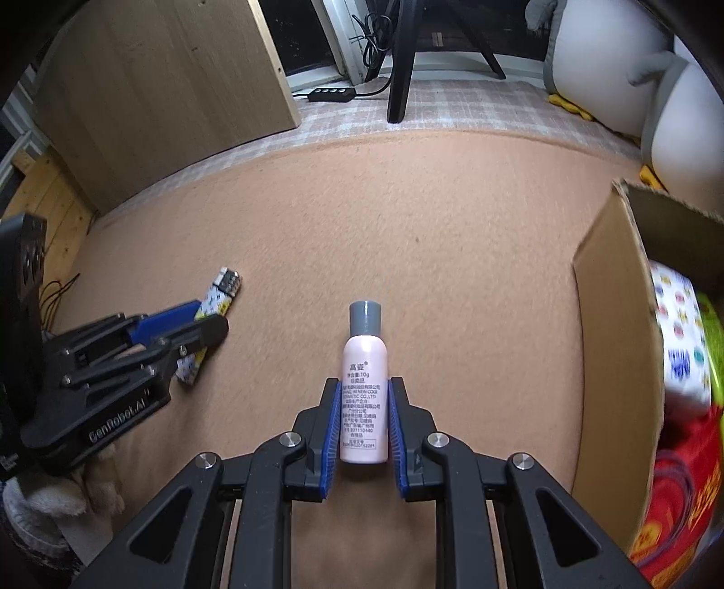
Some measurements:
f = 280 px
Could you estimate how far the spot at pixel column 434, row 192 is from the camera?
~0.171 m
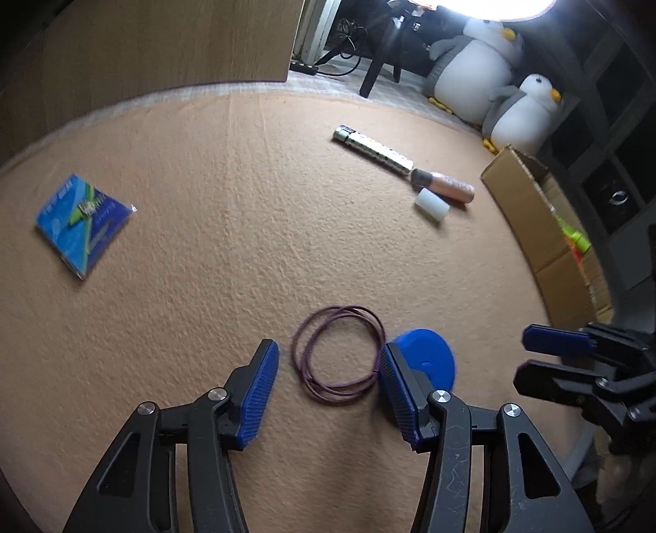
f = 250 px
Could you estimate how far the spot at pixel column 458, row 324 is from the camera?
~0.166 m
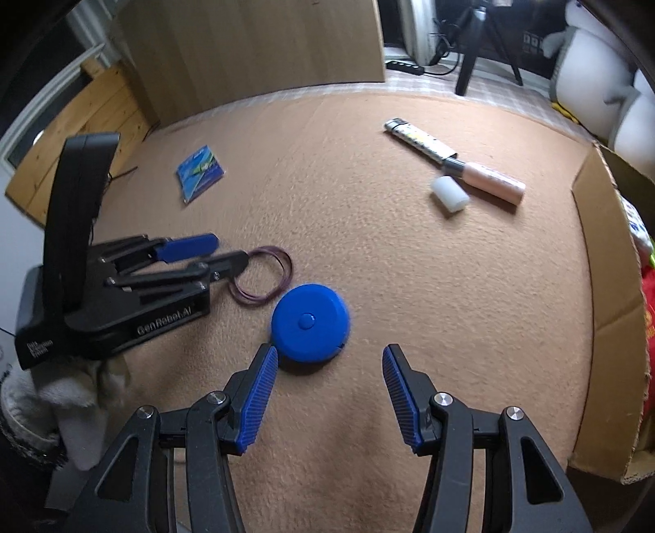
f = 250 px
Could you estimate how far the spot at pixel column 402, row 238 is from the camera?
~0.174 m
